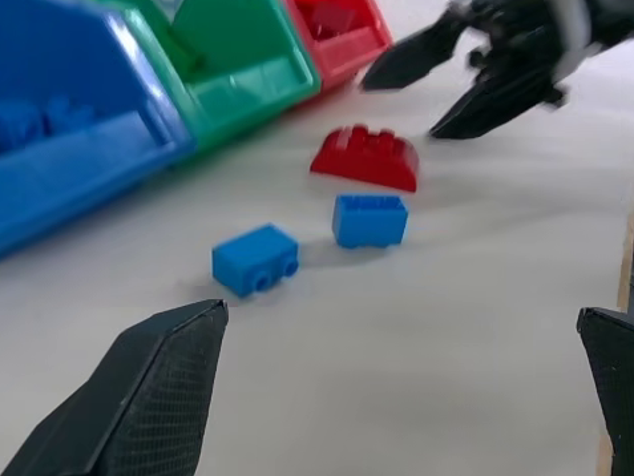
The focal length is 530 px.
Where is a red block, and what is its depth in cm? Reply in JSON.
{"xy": [382, 158], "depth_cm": 28.7}
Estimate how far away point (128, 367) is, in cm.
6.9
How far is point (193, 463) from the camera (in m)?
0.083
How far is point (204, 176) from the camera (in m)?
0.274
